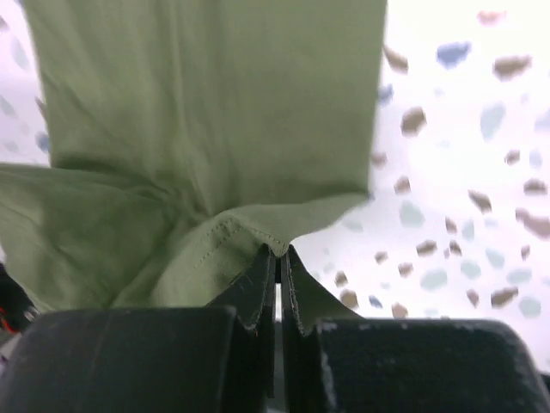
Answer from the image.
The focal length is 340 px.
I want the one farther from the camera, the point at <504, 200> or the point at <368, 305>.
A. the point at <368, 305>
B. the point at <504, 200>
A.
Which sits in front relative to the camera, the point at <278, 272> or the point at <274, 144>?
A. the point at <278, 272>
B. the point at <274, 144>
A.
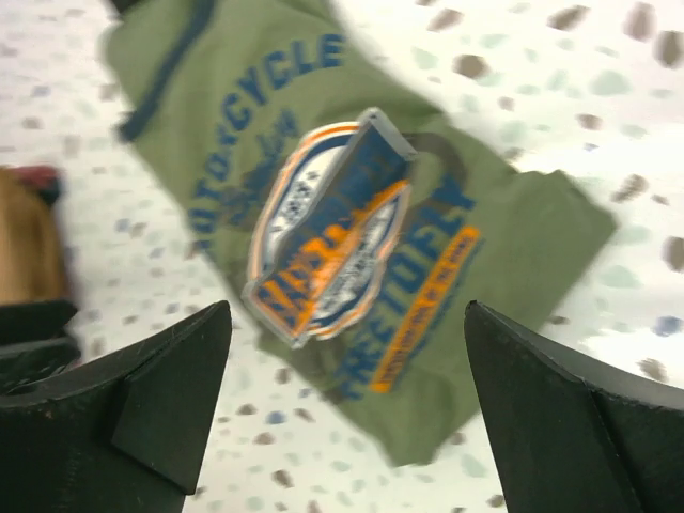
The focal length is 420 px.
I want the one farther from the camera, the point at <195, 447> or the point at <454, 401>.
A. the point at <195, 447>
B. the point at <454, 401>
B.
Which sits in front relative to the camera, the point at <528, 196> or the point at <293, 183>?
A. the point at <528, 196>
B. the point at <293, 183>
A.
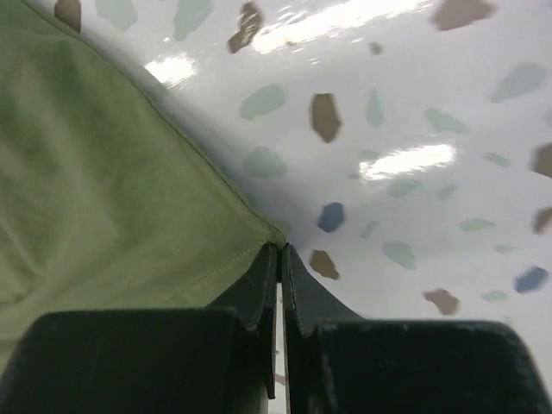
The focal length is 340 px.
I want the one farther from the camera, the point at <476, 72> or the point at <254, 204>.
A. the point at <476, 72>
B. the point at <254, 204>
B.
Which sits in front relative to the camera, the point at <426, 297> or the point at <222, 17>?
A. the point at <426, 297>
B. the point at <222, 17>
B.
